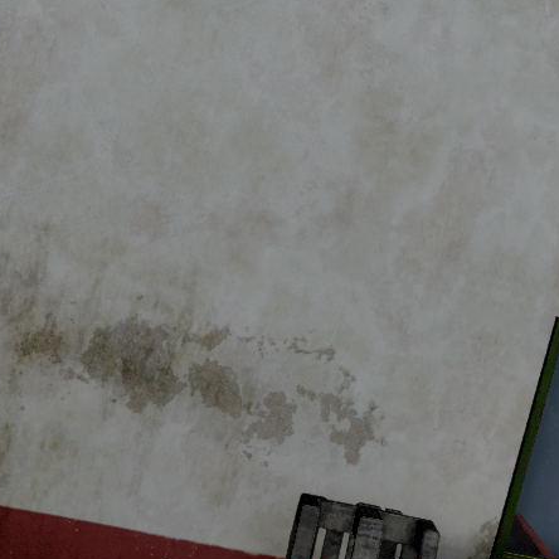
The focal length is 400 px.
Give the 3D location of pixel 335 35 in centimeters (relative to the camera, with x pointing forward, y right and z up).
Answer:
(214, 32, 136)

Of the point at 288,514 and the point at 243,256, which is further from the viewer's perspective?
the point at 288,514

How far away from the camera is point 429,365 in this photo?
7.63 feet

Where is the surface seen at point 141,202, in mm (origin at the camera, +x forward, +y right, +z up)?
(2263, -736, 430)

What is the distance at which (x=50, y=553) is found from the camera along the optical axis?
248 cm

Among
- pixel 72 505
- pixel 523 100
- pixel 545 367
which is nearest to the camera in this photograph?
pixel 523 100

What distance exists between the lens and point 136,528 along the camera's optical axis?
2459mm

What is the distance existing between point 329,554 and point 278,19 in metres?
3.01

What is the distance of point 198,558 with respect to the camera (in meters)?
2.47

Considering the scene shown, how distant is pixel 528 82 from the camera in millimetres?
2131

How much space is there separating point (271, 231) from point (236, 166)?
40 centimetres

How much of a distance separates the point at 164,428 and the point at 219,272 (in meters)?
0.93

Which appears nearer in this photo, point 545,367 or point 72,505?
point 545,367

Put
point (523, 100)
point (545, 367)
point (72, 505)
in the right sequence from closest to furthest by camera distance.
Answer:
1. point (523, 100)
2. point (545, 367)
3. point (72, 505)

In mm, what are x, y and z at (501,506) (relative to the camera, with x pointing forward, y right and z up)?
(2407, 1357, -1373)

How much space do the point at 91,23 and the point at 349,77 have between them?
55.1 inches

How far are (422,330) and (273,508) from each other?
134 cm

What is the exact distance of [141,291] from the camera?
2.31m

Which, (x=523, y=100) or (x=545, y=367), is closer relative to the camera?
(x=523, y=100)

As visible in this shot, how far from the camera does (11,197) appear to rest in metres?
2.28

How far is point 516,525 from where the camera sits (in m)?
2.47

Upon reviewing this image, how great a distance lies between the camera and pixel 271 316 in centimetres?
231

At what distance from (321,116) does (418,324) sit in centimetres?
131
